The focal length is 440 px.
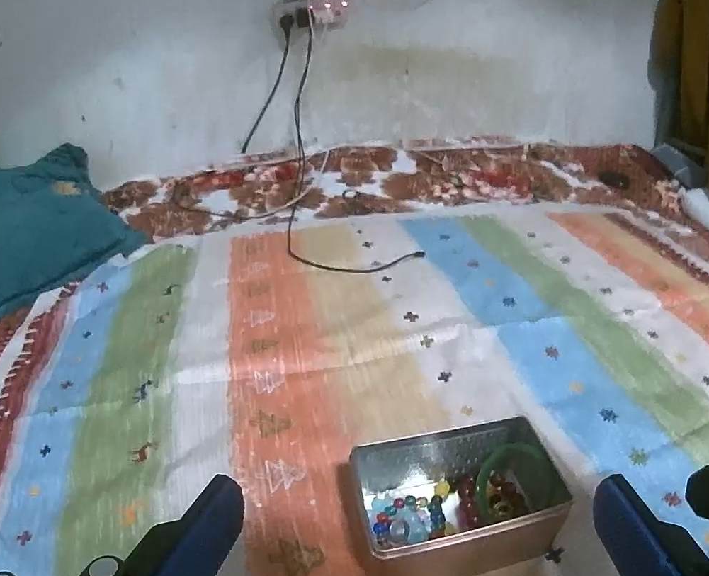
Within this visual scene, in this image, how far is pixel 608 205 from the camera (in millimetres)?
979

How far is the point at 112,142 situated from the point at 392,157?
2.454 ft

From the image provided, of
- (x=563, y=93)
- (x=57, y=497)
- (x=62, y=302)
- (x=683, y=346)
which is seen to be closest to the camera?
(x=57, y=497)

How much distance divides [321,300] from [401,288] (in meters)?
0.113

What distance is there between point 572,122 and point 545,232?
2.051ft

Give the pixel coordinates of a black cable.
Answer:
[356, 270]

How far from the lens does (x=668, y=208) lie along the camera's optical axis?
97.4 centimetres

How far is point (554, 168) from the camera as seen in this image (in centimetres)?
108.4

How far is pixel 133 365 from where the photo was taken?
482mm

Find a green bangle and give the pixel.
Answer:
[510,481]

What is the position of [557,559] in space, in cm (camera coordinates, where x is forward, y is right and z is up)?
(25.1, 14.7, -19.9)

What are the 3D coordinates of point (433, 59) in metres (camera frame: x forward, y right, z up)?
(1.046, 0.187, 0.623)

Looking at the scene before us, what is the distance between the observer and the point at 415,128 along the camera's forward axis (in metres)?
1.135

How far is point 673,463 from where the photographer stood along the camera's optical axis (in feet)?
1.013

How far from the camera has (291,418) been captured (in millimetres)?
403

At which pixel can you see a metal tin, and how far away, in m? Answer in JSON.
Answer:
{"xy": [467, 552], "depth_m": 0.233}

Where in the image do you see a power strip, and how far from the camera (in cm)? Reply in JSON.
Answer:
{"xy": [312, 13], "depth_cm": 89.1}

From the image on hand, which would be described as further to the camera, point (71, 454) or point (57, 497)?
point (71, 454)

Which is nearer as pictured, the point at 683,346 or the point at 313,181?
the point at 683,346

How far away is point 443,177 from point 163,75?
764 millimetres

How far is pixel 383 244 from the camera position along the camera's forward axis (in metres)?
0.748
